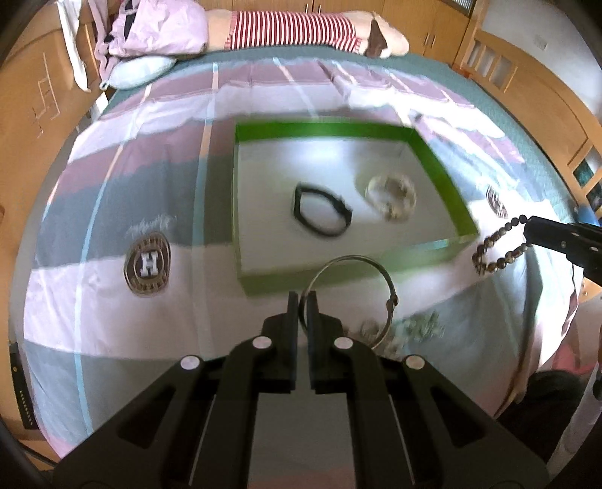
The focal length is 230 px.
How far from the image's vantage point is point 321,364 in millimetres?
72

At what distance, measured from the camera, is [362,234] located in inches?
11.23

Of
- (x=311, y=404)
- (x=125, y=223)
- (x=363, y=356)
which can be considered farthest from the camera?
(x=125, y=223)

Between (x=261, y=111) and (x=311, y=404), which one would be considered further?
(x=261, y=111)

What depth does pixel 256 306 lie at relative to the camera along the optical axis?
0.233 meters

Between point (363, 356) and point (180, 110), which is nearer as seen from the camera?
point (363, 356)

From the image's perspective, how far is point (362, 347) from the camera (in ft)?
0.250

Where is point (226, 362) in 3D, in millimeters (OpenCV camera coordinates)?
(-26, 42, 68)

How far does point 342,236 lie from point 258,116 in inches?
11.40

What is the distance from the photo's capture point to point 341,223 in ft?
0.953

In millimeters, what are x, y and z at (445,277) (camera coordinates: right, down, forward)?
(196, 51, 268)

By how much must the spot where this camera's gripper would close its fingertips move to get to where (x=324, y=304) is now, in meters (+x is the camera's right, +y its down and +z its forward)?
(0.026, 0.035, 0.110)

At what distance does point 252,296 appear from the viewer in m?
0.236

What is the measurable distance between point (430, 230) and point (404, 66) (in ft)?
2.896

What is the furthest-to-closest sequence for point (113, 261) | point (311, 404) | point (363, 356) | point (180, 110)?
point (180, 110) → point (113, 261) → point (311, 404) → point (363, 356)

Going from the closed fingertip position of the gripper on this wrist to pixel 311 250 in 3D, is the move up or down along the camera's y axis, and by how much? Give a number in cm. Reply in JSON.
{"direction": "up", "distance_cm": 2.2}

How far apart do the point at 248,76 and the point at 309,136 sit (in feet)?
1.216

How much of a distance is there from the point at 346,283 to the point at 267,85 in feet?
1.625

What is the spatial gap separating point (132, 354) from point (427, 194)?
44.9 cm

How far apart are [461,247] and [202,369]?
0.287 metres

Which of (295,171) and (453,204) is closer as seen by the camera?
(453,204)

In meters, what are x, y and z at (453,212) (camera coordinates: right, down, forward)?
(0.206, -0.037, 0.263)

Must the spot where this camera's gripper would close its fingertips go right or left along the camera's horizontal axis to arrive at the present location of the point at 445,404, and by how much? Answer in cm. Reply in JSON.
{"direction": "right", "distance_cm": 4.5}

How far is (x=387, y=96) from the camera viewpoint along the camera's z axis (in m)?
0.505

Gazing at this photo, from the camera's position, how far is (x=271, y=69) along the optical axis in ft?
1.727

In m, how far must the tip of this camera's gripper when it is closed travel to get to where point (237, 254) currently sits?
0.082

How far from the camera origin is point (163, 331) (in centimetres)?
20.5
